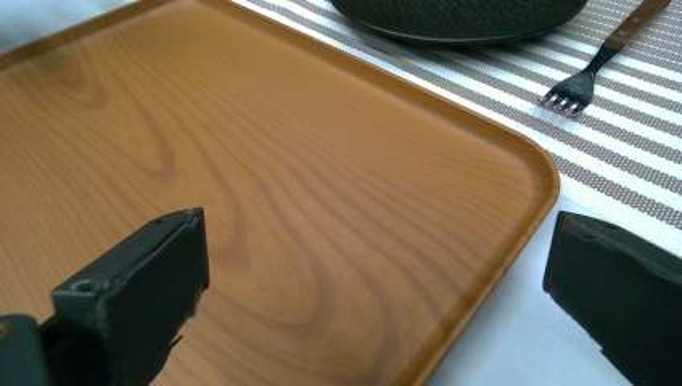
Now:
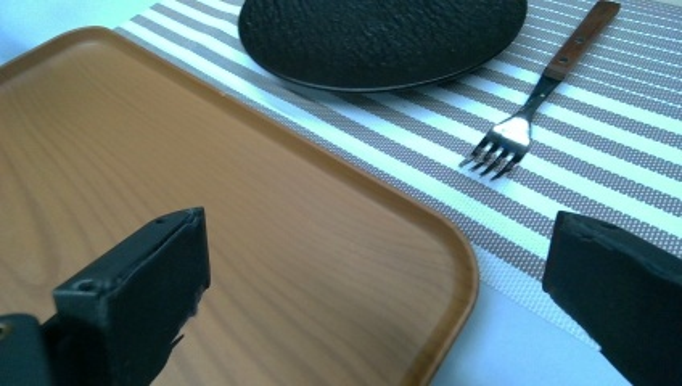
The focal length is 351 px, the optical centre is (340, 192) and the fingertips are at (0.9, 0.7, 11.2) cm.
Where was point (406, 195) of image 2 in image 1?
[488, 119]
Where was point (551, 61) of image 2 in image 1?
[611, 34]
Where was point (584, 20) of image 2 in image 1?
[640, 6]
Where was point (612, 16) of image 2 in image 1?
[663, 7]
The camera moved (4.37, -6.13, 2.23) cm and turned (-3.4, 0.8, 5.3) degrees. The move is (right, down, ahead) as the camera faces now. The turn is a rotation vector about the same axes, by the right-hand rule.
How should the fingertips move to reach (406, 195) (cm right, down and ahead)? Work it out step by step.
Same point in image 1: (488, 119)
Lens distortion: small
Without the rotation = (488, 119) rotated by (3.4, -0.8, -5.3) degrees = (476, 84)
Disparity in y = 84 - 195 = -111 px
Pixels from centre = 84 - 192 = -108 px
Depth = (focal length × move down - pixels from centre × move ahead) / disparity = (351 × (-6.13) - (-108) × 2.23) / (-111) = (-2151.63 - (-240.84)) / (-111) = -1910.79 / (-111) = 17.2 cm
Right of the camera = (x - centre x) × depth / focal length = (406 - 340) × 17.2 / 351 = 3.2 cm
Down from the camera = (y - centre y) × depth / focal length = (195 - 192) × 17.2 / 351 = 0.1 cm
Offset = (right, down, depth) - fingertips = (3.2, 0.1, 17.2) - (0.9, 0.7, 11.2) = (2.3, -0.6, 6.0) cm
Would closing now pinch that exact spot? no
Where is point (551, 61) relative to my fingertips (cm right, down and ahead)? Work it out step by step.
Same point in image 1: (611, 34)
Lens distortion: small
Without the rotation = (611, 34) rotated by (3.4, -0.8, -5.3) degrees = (595, -15)
Disparity in y = -15 - 61 = -76 px
Pixels from centre = -15 - 192 = -207 px
Depth = (focal length × move down - pixels from centre × move ahead) / disparity = (351 × (-6.13) - (-207) × 2.23) / (-76) = (-2151.63 - (-461.61)) / (-76) = -1690.02 / (-76) = 22.2 cm
Right of the camera ≈ 13.5 cm
Down from the camera ≈ -8.4 cm
Offset = (right, down, depth) - fingertips = (13.5, -8.4, 22.2) - (0.9, 0.7, 11.2) = (12.6, -9.1, 11.0) cm
Would closing now pinch that exact spot? no
